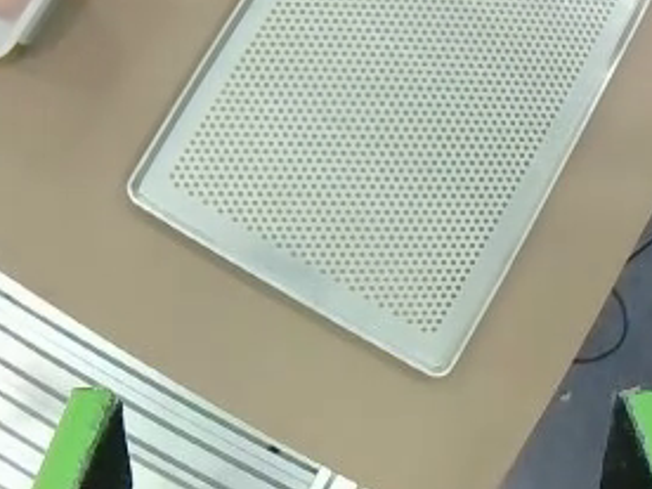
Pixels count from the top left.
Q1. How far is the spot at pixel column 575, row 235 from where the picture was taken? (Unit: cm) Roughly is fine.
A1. 72 centimeters

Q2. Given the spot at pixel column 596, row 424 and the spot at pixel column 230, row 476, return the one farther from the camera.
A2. The spot at pixel column 596, row 424

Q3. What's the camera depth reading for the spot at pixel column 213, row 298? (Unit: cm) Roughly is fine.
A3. 70 centimeters

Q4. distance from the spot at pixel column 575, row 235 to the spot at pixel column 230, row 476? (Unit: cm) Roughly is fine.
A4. 41 centimeters

